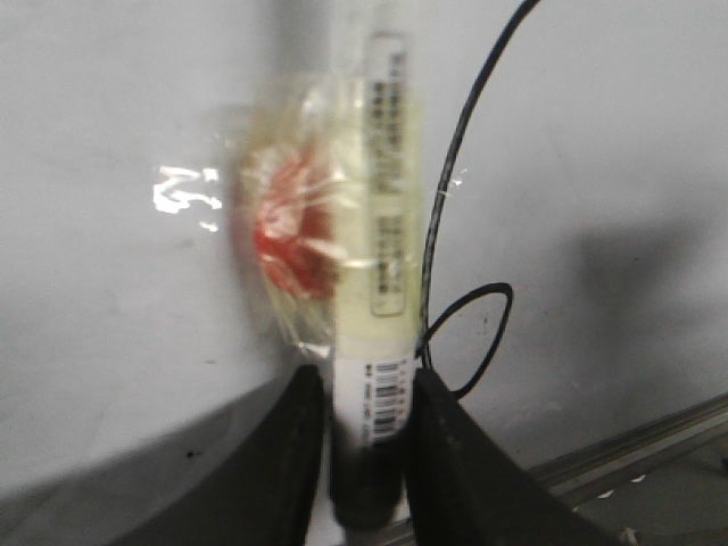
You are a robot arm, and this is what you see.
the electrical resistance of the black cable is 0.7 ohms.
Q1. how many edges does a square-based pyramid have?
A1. a square-based pyramid has eight edges.

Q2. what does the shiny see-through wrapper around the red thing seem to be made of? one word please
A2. plastic

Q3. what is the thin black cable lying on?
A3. the cable is lying on a pale grey surface.

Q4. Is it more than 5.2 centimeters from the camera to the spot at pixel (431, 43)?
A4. yes

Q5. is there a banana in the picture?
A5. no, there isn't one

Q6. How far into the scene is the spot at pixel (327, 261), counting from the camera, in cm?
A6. ~9.8 centimeters

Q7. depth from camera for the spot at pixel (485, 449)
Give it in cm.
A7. ~8.3 centimeters

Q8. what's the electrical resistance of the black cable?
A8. 0.7 ohms

